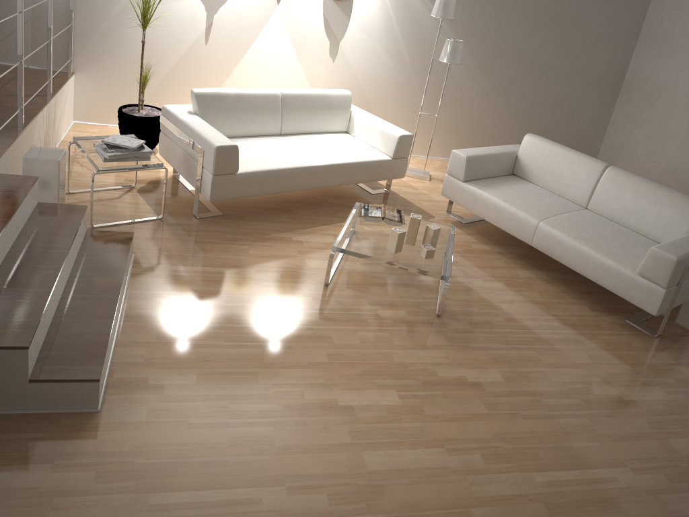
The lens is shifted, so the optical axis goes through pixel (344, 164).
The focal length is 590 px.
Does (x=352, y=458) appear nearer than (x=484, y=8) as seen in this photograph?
Yes

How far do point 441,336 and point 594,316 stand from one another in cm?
117

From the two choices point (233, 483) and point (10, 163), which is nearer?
point (233, 483)

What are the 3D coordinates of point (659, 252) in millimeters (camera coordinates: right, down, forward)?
(1818, 508, 3405)

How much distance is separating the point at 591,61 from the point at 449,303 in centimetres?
382

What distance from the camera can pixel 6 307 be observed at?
233cm

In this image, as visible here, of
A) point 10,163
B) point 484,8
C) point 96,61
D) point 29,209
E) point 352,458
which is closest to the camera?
point 352,458

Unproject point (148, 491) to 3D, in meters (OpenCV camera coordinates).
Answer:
(-0.68, 1.13, 2.03)

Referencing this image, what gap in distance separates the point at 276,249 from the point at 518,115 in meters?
3.52

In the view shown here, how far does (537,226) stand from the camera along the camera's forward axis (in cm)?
403

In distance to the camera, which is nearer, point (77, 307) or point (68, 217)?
point (77, 307)

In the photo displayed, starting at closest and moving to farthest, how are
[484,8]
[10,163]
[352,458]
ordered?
[352,458] → [10,163] → [484,8]

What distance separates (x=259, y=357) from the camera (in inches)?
109

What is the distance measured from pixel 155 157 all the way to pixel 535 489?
9.18ft

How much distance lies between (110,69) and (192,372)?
343 cm

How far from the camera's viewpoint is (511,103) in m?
6.18

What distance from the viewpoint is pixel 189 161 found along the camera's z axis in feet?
13.2

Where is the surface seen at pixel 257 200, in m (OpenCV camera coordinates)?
(-0.66, 0.27, 4.43)

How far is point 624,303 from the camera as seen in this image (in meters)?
3.94

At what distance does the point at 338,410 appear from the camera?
255cm

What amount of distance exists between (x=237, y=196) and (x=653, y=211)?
283 centimetres

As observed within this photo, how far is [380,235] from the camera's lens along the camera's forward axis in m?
3.66

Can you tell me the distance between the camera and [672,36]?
5.78 m
